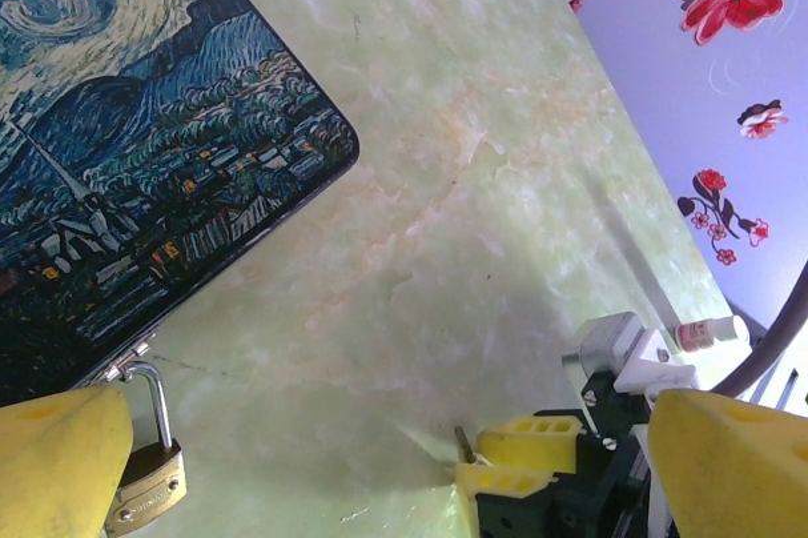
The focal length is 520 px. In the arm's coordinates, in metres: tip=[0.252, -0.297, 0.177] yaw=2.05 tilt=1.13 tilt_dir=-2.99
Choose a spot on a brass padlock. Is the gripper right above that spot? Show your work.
Brass padlock: at (147, 485)
Spot straight below the gripper: (178, 444)
Offset right in the image: about -0.007 m
Offset up in the image: about -0.014 m
Image right, in the arm's axes = (cos(yaw), sin(yaw)) = (cos(2.05), sin(2.05)) = (-0.461, 0.887)
Image up, in the arm's axes = (-sin(yaw), cos(yaw)) = (-0.887, -0.461)
Move = offset right * image right + offset up * image up = -0.007 * (-0.461, 0.887) + (-0.014) * (-0.887, -0.461) = (0.016, 0.000) m
Target = tip + move = (0.252, -0.297) + (0.016, 0.000) = (0.268, -0.297) m
Distance to move = sqrt(0.016^2 + 0.000^2) = 0.016 m
Lined up (within 0.02 m)? 0.016 < 0.02, so yes
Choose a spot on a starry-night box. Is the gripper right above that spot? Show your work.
Starry-night box: at (103, 152)
Spot straight below the gripper: (178, 444)
Offset right in the image: about -0.055 m
Offset up in the image: about 0.072 m
Image right, in the arm's axes = (cos(yaw), sin(yaw)) = (cos(2.05), sin(2.05)) = (-0.461, 0.887)
Image up, in the arm's axes = (-sin(yaw), cos(yaw)) = (-0.887, -0.461)
Move = offset right * image right + offset up * image up = -0.055 * (-0.461, 0.887) + 0.072 * (-0.887, -0.461) = (-0.039, -0.082) m
Target = tip + move = (0.252, -0.297) + (-0.039, -0.082) = (0.213, -0.379) m
Distance to move = sqrt((-0.039)^2 + (-0.082)^2) = 0.091 m
Lined up (within 0.02 m)? 0.091 >= 0.02, so no
